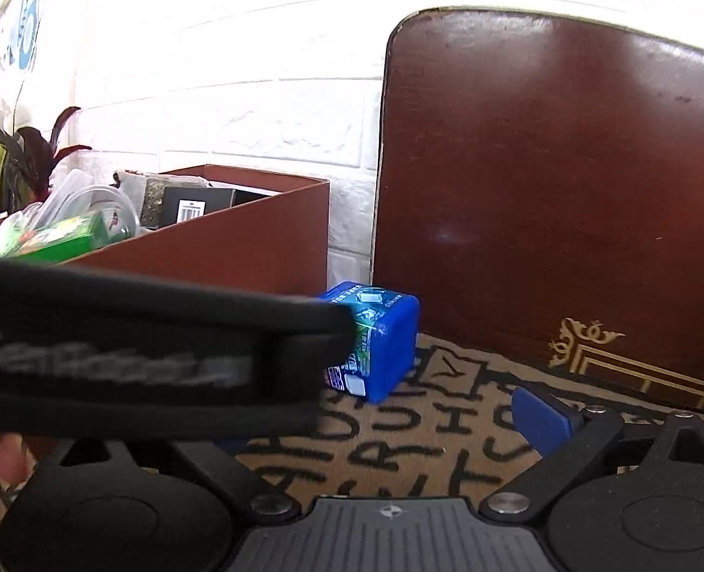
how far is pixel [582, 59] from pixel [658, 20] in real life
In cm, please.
7.2
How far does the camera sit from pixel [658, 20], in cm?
16.4
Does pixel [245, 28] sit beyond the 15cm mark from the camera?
yep
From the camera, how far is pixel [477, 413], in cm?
22.4
